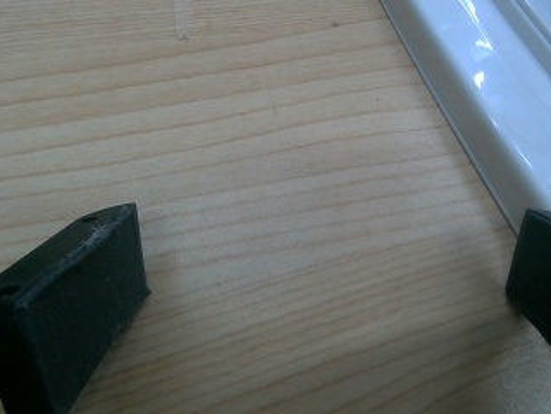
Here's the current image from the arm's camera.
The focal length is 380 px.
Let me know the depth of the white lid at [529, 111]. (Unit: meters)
~0.113 metres

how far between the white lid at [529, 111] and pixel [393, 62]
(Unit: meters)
~0.046 metres

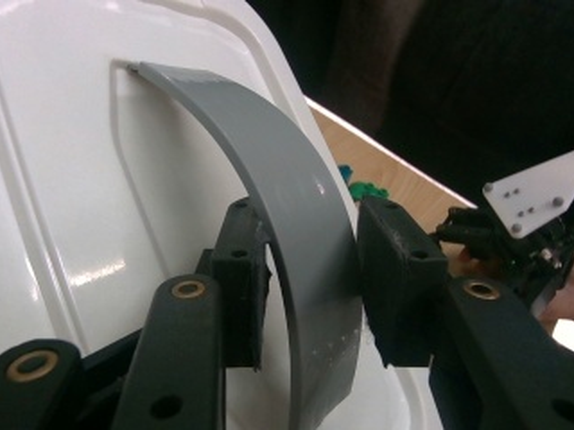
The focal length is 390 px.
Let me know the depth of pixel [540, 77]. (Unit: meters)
~1.049 metres

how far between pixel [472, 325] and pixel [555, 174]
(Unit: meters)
~0.297 metres

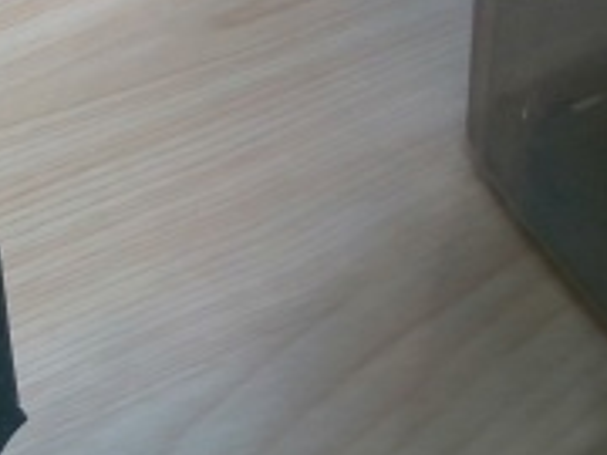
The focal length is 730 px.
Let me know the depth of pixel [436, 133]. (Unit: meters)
~0.180 metres

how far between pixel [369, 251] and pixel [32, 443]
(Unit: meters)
~0.080 metres

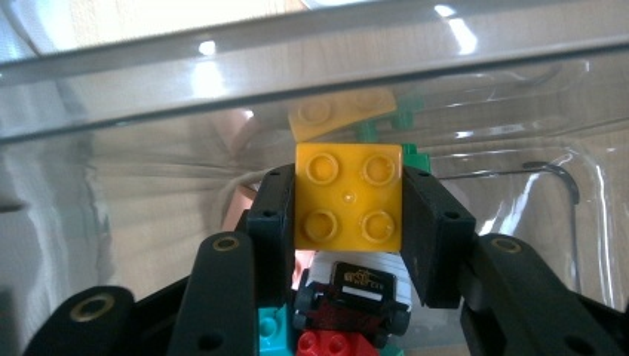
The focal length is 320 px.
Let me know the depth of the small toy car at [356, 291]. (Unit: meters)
~0.113 metres

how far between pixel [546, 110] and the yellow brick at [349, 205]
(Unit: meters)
~0.129 metres

